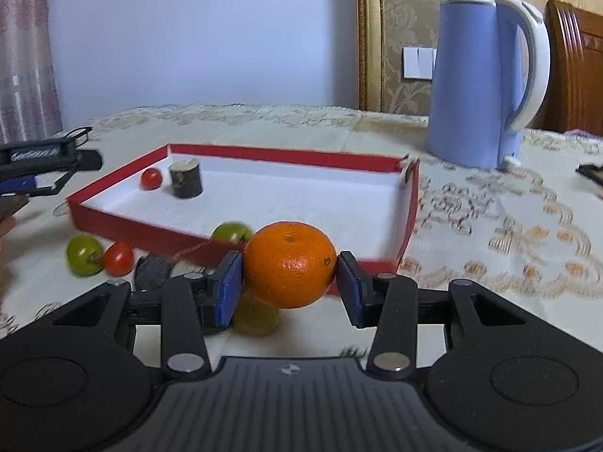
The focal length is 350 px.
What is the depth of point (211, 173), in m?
0.44
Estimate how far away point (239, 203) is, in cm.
36.0
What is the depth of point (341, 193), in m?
0.37
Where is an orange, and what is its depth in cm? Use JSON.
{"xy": [290, 264], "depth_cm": 12.9}
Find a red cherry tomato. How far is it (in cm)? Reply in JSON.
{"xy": [119, 258], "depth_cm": 24.6}
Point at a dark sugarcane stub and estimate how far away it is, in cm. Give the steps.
Location: (186, 180)
Opposite edges: (170, 181), (201, 177)
Span in the image = √((201 − 170)² + (181 − 177)²) = 31 px
True span ≈ 3.4 cm
Depth = focal length × true span / span in the image = 350 × 3.4 / 31 = 38.4 cm
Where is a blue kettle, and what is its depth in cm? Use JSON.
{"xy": [481, 82], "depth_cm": 39.4}
